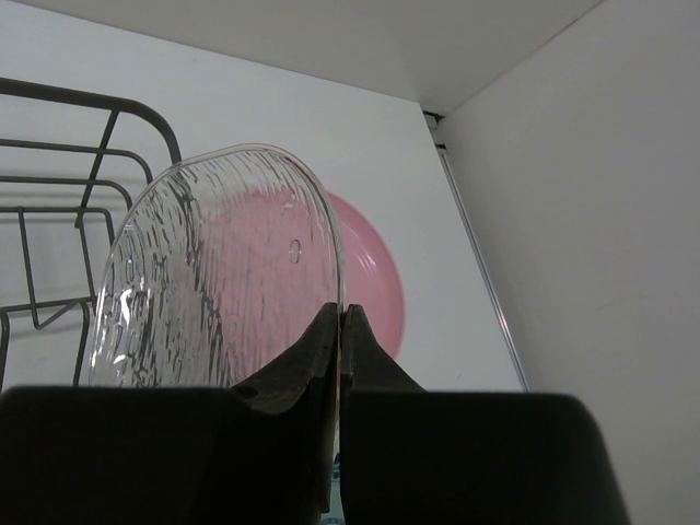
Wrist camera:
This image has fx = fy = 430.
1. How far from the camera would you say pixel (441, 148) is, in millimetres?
Roughly 673 millimetres
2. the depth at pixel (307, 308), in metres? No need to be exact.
Roughly 0.17 metres
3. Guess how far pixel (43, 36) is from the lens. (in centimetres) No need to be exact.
Roughly 32 centimetres
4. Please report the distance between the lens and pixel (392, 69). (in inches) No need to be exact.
Roughly 21 inches
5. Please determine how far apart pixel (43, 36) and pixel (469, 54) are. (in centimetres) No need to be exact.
Roughly 45 centimetres
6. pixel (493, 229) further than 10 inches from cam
Yes
